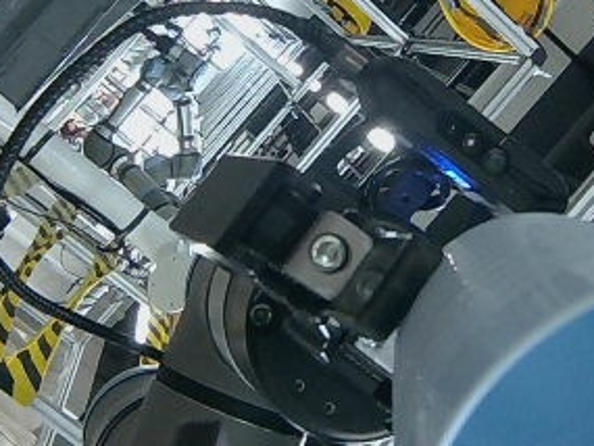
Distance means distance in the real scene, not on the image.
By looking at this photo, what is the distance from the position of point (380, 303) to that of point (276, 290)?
3.3 centimetres

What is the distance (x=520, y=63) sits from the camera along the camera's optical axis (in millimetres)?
1938

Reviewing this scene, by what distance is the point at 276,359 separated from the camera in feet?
1.030

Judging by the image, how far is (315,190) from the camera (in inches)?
9.51

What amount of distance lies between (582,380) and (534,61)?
1759 millimetres

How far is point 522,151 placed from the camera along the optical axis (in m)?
0.342

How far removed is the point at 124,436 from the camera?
1.649 feet

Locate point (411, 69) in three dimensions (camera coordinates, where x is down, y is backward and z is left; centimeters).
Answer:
(-5.9, -36.7, -4.4)

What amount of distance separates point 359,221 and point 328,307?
31mm

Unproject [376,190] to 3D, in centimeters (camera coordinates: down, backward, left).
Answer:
(-1.1, -34.1, -2.8)

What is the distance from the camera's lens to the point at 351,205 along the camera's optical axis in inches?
11.92

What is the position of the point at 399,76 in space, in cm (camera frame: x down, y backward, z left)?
(-5.6, -36.3, -3.9)

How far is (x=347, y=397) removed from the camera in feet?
1.029

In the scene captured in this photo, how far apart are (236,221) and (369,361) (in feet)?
0.308

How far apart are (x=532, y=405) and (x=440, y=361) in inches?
2.20

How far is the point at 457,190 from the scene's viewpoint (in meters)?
0.342

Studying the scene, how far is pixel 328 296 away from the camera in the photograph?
23.1 cm
